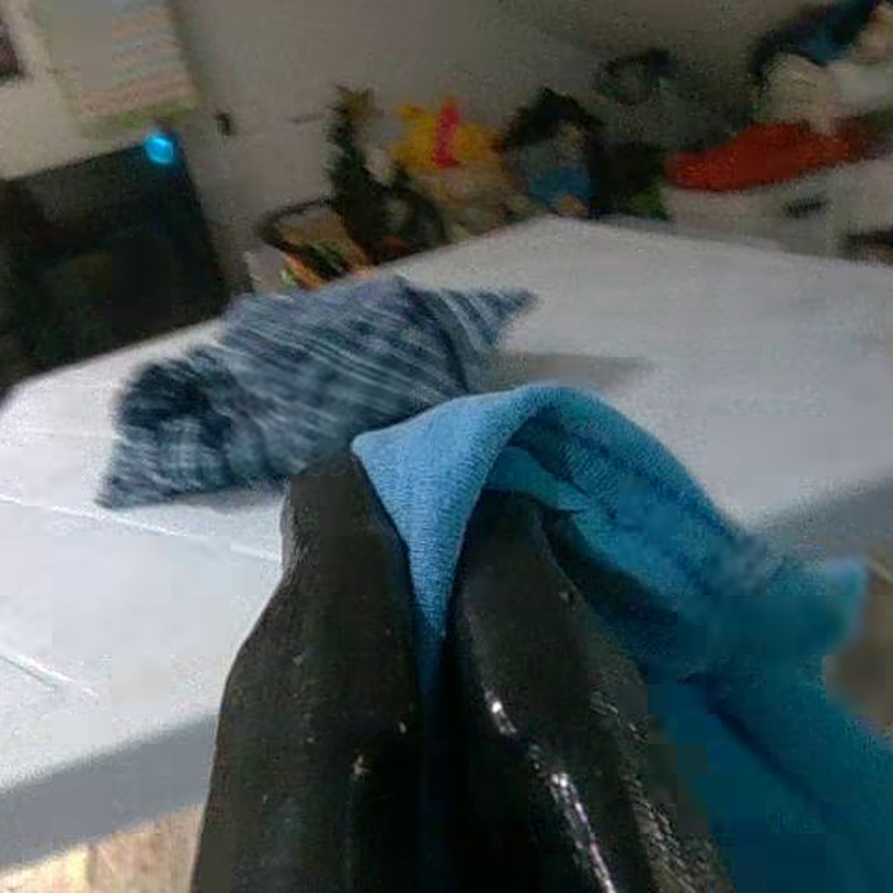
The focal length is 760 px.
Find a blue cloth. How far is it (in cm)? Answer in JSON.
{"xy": [306, 371], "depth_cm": 41.9}
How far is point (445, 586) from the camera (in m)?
0.068
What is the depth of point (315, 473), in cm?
8.5
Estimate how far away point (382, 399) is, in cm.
40.8
